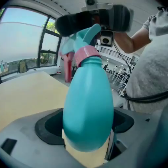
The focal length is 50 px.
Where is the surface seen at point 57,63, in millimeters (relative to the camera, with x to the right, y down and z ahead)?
(-1454, -1106, 2439)

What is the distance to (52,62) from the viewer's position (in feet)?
7.617

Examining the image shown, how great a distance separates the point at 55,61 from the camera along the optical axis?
2400 millimetres

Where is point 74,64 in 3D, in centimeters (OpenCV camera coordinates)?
(-54.7, -113.6, 274.6)

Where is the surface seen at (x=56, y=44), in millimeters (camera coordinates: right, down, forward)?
(-1374, -1941, 1904)

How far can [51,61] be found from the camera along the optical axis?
2.230 m

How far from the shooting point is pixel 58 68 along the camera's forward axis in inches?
88.72

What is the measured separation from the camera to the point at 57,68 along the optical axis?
232.6 cm

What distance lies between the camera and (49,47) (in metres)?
1.694

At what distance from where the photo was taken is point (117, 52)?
245.54 inches

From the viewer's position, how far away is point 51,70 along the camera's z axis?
209.7cm

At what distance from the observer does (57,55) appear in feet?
7.470
